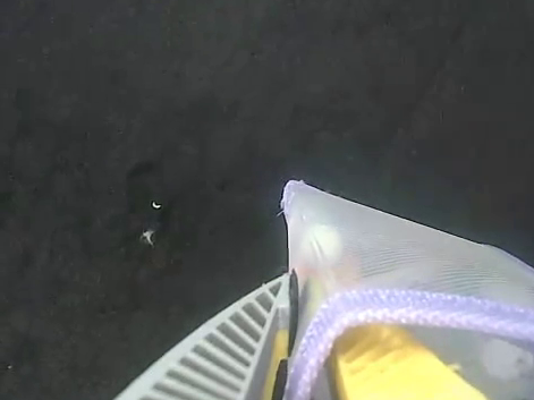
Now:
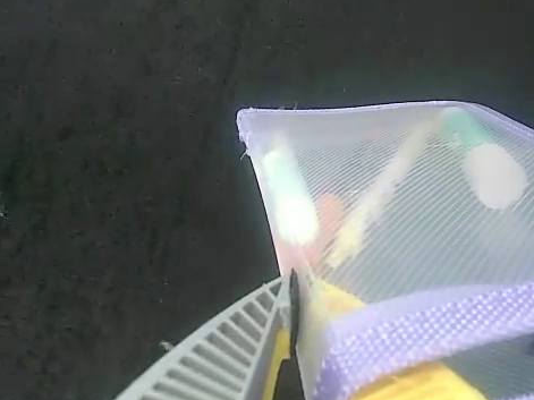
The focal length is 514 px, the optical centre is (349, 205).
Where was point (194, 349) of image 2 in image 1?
on the gripper
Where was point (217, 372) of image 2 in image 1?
on the gripper
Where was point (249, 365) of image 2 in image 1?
on the gripper
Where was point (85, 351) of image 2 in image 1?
hidden
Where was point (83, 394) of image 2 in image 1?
out of view
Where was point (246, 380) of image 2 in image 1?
on the gripper
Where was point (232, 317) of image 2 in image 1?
on the gripper
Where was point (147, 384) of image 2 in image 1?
on the gripper
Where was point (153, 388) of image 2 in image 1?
on the gripper
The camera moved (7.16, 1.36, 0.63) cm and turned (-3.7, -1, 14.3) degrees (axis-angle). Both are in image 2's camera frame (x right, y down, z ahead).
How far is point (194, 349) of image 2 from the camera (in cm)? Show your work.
Match in image 1: it moves with the camera, so can't triangulate
Depth by eye: about 9.7 cm
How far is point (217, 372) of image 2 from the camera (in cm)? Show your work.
Match in image 1: it moves with the camera, so can't triangulate
Depth by eye: about 9.3 cm
